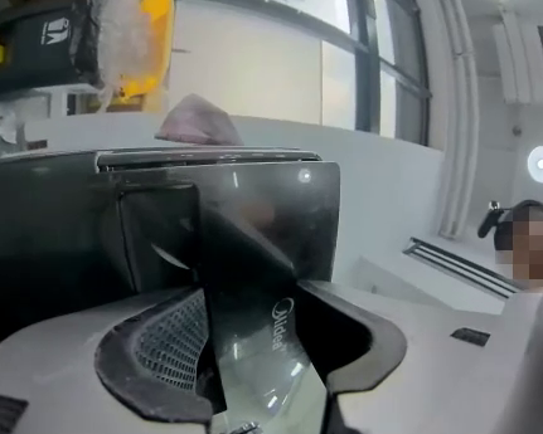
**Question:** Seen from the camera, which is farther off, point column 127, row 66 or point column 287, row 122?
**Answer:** point column 287, row 122

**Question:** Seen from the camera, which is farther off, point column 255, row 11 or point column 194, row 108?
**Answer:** point column 255, row 11

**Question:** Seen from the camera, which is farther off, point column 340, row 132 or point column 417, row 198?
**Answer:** point column 417, row 198

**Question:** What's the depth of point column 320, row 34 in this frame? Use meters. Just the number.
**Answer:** 1.229

